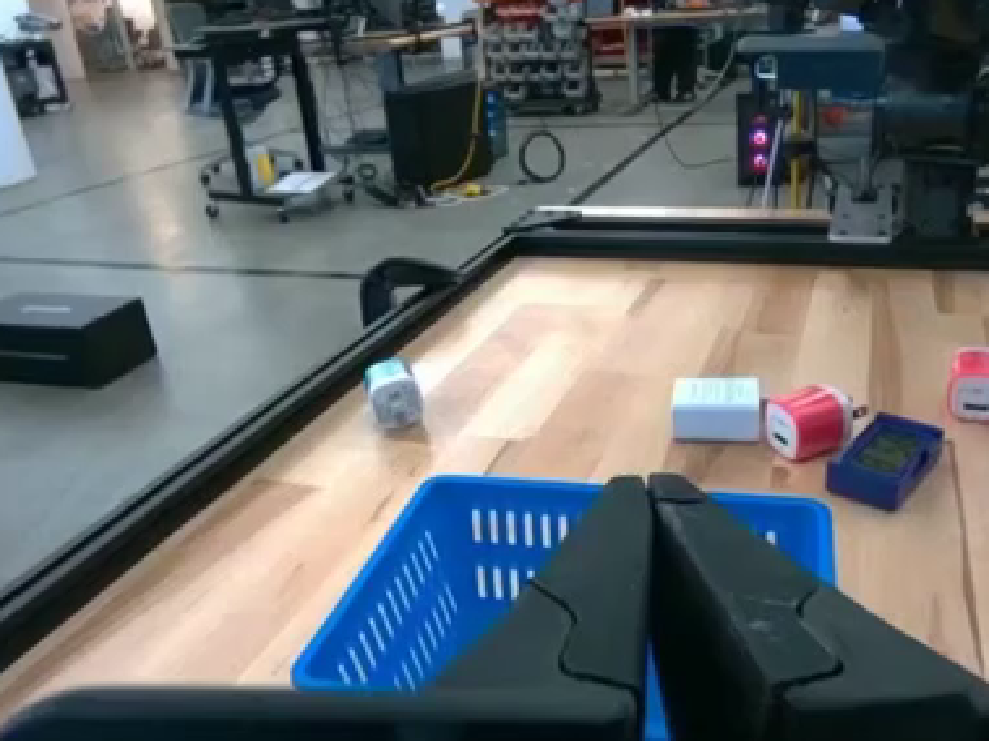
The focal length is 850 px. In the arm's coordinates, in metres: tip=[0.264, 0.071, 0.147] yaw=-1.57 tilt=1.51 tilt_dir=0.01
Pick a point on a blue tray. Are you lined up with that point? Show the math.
Blue tray: at (471, 538)
Spot straight below the gripper: below the image
Offset right in the image ≈ -0.062 m
Offset up in the image ≈ 0.184 m
Image right, in the arm's axes = (cos(yaw), sin(yaw)) = (cos(-1.57), sin(-1.57)) = (0.001, -1.000)
Image up, in the arm's axes = (-sin(yaw), cos(yaw)) = (1.000, 0.001)
Move = offset right · image right + offset up · image up = -0.062 · (0.001, -1.000) + 0.184 · (1.000, 0.001) = (0.184, 0.062) m
Goal = tip + move = (0.264, 0.071) + (0.184, 0.062) = (0.448, 0.133) m
Distance to move = √(0.184² + 0.062²) = 0.194 m
Lined up (within 0.02 m)? 0.194 ≥ 0.02, so no
